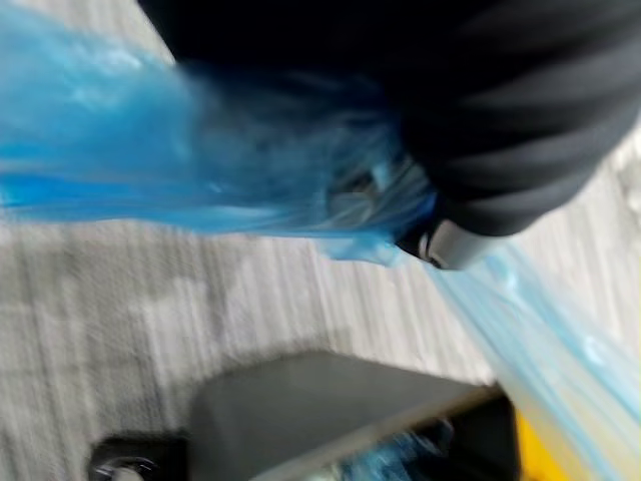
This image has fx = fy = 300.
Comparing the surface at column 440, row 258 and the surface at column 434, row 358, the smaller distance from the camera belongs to the surface at column 440, row 258.
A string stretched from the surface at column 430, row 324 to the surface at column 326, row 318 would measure 31.4cm.
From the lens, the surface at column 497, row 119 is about 5.9cm away.
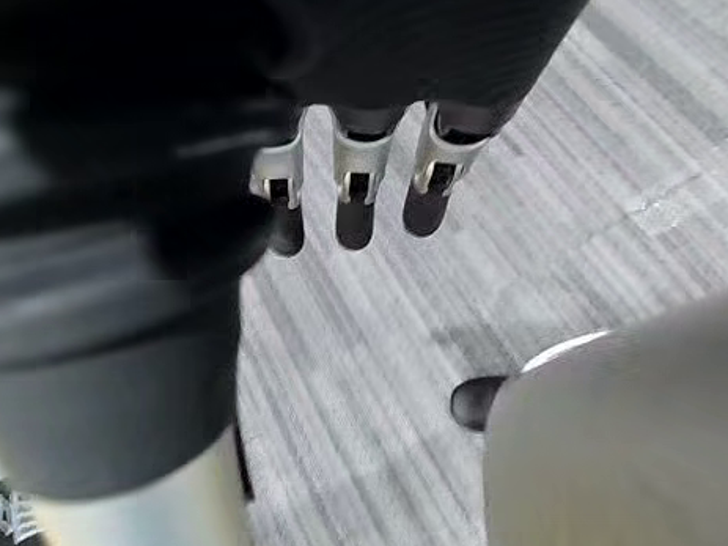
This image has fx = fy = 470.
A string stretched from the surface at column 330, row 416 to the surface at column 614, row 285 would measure 37.5cm.
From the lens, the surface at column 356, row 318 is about 63.3cm away.
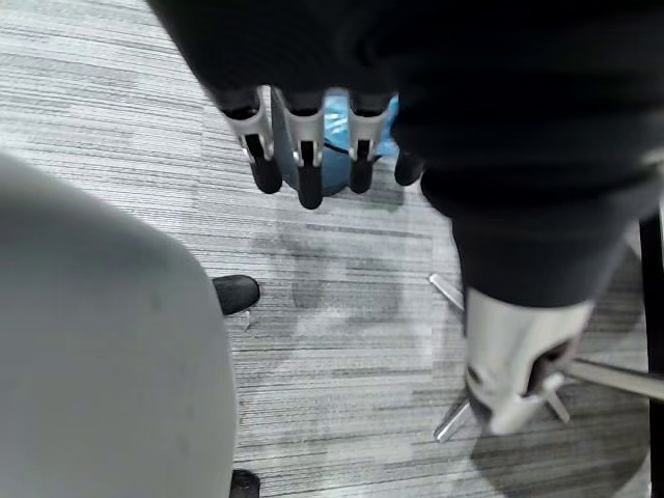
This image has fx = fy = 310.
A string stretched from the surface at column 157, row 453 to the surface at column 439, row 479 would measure 68.3cm.
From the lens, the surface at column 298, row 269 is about 60.1cm away.
